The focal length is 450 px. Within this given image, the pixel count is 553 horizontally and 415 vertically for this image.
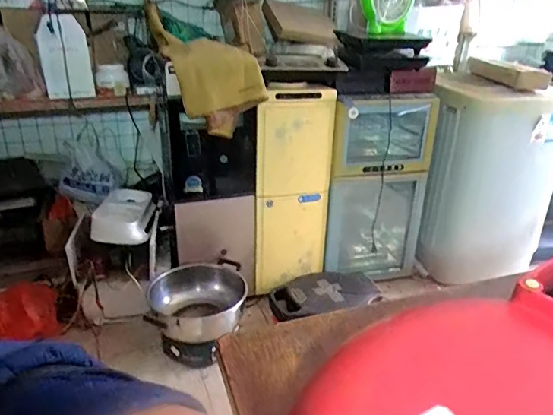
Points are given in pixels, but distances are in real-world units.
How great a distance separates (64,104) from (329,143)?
3.553 feet

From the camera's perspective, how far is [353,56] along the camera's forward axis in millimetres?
1644

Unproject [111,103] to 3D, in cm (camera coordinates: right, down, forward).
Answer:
(-70.5, -44.2, 192.7)

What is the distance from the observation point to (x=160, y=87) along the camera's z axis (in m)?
1.74

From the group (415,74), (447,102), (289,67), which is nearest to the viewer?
(289,67)

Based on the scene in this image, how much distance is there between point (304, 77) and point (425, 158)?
626 millimetres

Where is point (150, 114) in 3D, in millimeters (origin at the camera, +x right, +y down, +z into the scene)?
(-559, -411, 1996)

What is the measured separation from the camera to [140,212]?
1.65m

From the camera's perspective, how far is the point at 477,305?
35.4 centimetres

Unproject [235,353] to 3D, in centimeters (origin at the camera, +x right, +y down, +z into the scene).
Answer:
(-3.7, 13.1, 40.7)

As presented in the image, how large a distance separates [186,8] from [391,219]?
4.431 feet

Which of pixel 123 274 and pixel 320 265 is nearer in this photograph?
pixel 123 274

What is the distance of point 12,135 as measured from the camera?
2256 mm

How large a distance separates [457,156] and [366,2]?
69.9 cm

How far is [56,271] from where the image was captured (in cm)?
183.9

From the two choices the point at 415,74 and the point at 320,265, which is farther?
the point at 320,265

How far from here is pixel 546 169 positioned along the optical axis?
1.89 meters

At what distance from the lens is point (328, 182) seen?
70.09 inches

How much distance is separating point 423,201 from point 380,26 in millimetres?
731

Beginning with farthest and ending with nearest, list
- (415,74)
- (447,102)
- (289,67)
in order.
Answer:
1. (447,102)
2. (415,74)
3. (289,67)

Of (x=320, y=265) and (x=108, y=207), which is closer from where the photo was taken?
(x=108, y=207)

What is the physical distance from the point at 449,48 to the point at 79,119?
190.7 centimetres

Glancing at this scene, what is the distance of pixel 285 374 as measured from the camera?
0.39 m
